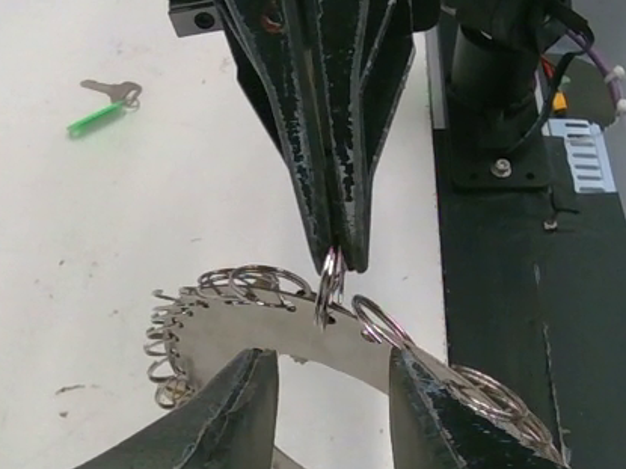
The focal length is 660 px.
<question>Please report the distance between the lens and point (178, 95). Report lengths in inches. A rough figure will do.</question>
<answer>21</answer>
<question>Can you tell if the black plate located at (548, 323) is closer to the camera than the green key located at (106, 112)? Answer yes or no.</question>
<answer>Yes.</answer>
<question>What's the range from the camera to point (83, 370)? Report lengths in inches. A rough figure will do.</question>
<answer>16</answer>
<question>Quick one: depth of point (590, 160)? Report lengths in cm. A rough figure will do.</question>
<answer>47</answer>
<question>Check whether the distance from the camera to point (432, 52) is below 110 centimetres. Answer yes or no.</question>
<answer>Yes.</answer>
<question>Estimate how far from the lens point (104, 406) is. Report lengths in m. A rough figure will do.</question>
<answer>0.39</answer>
